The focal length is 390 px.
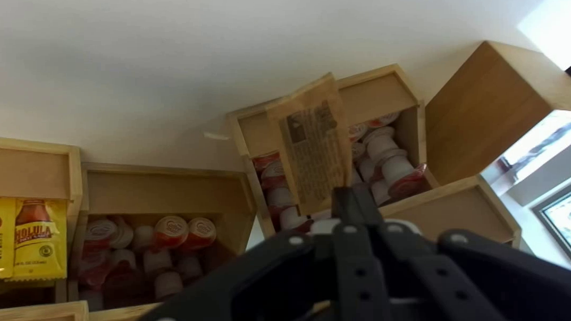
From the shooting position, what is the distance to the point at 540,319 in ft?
0.333

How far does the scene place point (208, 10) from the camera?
0.259 m

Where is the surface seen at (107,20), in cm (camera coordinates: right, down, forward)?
(-11.0, -8.7, 24.2)

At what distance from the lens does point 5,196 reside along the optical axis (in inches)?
10.67

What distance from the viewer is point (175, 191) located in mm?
370

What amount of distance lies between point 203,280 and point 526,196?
9.269 ft

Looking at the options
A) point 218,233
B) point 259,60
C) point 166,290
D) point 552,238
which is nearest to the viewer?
point 259,60

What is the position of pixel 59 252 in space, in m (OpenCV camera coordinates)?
(-0.165, 0.068, 0.284)

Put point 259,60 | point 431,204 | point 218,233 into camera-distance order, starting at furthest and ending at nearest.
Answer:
point 218,233 → point 259,60 → point 431,204

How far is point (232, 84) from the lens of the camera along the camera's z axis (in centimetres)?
31.7

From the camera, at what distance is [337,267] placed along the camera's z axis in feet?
0.328

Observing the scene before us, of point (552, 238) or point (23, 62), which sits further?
point (552, 238)

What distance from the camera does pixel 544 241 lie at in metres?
2.341

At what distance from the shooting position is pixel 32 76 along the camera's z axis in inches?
10.07

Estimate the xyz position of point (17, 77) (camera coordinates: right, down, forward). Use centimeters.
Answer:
(-17.5, -5.4, 25.3)

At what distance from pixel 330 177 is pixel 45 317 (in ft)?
0.638

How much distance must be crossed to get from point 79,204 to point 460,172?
1.171 feet

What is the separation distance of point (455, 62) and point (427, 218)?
19.0cm

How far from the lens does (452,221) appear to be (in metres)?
0.278

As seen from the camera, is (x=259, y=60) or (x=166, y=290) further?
(x=166, y=290)

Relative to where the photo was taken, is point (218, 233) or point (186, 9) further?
point (218, 233)

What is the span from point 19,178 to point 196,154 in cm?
14.4

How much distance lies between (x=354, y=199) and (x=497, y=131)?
0.912 feet
